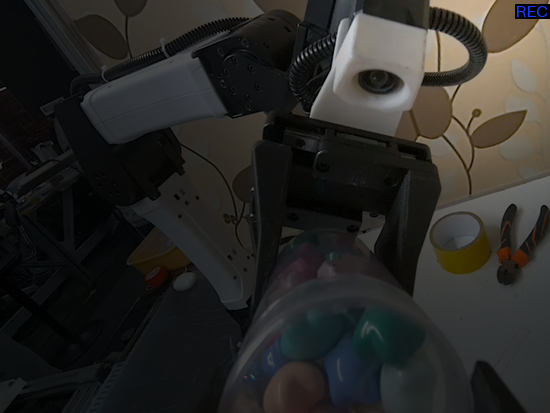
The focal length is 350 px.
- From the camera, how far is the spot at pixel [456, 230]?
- It's about 0.578 m away.
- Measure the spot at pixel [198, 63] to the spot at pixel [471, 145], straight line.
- The distance is about 0.580 m.
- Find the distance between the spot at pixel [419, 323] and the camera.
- Somewhere near 0.089 m.
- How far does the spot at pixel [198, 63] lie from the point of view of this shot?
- About 0.307 m from the camera.
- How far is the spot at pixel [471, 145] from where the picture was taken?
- Around 0.657 m.
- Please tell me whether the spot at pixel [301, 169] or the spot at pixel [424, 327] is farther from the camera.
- Looks like the spot at pixel [301, 169].
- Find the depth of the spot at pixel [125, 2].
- 0.707 m, roughly.
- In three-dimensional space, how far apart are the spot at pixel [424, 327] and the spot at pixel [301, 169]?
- About 0.116 m apart.
